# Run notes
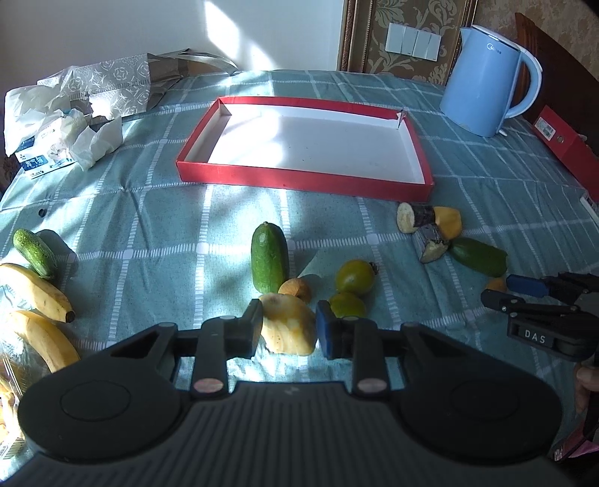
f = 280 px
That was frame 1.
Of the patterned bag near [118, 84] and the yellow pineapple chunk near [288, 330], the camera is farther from the patterned bag.
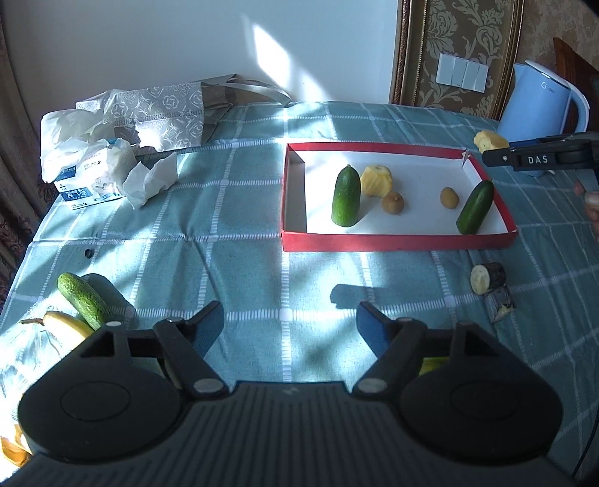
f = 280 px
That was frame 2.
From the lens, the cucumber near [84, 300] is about 24.3 cm away.
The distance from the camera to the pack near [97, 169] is 34.7 cm.
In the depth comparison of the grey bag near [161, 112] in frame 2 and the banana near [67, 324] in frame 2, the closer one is the banana.
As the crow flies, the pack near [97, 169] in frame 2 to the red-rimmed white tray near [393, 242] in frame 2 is 42.8 cm.
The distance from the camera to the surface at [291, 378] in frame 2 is 22.5 cm.
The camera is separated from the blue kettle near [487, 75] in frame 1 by 37.9 cm.
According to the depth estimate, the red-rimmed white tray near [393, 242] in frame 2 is 29.4 cm from the camera.
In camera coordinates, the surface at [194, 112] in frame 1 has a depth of 44.3 cm.
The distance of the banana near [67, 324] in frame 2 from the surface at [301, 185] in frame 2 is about 35.0 cm.
